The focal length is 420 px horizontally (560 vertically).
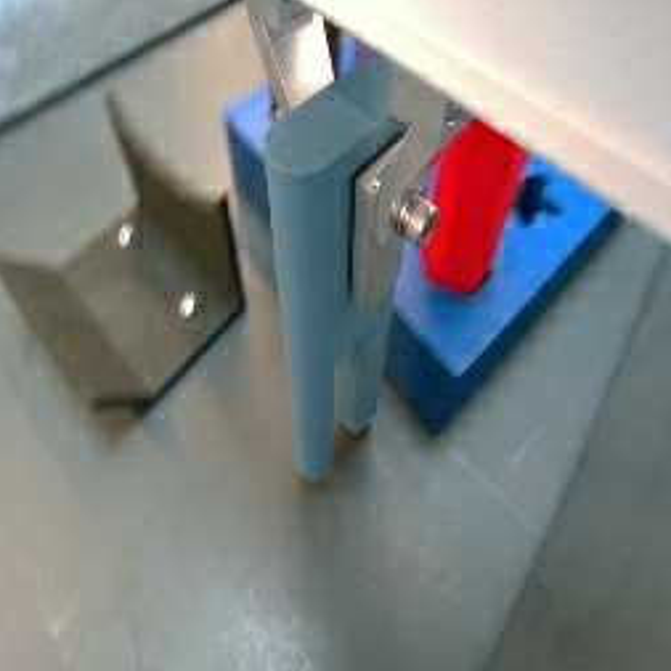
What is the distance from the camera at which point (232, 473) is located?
0.235 m

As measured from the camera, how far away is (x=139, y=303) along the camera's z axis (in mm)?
279

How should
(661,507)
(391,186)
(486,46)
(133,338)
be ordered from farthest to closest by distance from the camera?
1. (133,338)
2. (661,507)
3. (391,186)
4. (486,46)

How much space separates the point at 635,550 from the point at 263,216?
27.5 centimetres

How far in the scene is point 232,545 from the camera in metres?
0.218

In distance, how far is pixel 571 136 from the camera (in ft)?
0.214

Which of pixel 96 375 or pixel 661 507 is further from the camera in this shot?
pixel 96 375

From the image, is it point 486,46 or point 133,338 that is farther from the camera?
point 133,338

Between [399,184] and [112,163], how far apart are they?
0.331 meters

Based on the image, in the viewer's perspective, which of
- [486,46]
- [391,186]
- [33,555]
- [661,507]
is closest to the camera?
[486,46]

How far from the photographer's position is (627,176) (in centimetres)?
6.2

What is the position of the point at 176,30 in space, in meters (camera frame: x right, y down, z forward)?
(-0.180, -0.260, 0.461)

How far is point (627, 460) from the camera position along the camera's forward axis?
21.7 centimetres

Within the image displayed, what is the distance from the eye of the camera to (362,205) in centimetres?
12.1

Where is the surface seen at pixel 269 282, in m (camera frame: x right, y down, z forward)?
(-0.048, -0.029, 0.299)

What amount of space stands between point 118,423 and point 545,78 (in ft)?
0.839

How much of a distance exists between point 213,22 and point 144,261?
0.293 m

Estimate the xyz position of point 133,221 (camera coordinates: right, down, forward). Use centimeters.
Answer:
(-15.5, -6.6, 31.4)

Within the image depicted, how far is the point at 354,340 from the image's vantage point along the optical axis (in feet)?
0.557

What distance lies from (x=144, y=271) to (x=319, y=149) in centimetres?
22.4

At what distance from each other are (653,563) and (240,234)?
0.935ft

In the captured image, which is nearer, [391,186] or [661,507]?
[391,186]

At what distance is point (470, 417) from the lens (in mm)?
254
